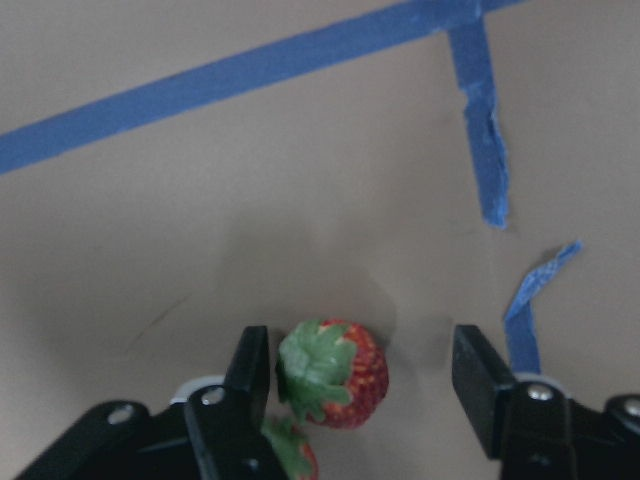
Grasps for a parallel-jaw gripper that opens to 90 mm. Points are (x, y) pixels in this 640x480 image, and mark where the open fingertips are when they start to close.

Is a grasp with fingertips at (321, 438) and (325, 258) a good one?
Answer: No

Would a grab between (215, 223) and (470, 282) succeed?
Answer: No

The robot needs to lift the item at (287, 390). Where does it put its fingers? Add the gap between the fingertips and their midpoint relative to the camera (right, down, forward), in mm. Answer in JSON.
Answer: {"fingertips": [[223, 342], [436, 365]], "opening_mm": 68, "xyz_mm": [1, 37, 148]}

